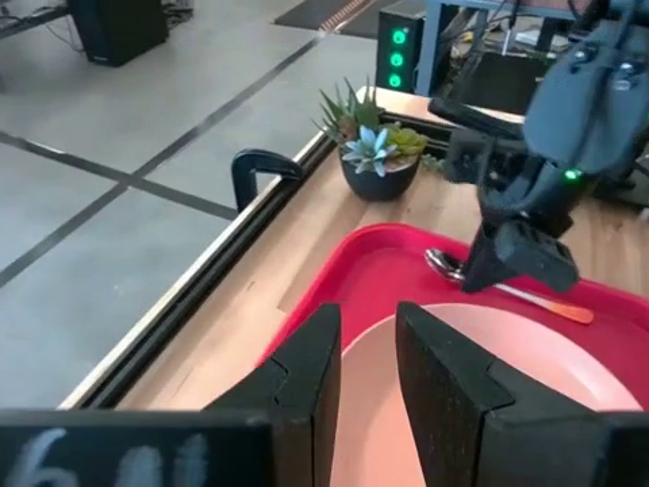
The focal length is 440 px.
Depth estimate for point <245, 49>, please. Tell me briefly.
Maybe 3.32 m.
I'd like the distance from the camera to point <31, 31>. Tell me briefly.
3.62 m from the camera.
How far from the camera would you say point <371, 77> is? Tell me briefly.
Its depth is about 2.96 m.
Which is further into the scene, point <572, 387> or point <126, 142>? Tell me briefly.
Point <126, 142>, I'd say.
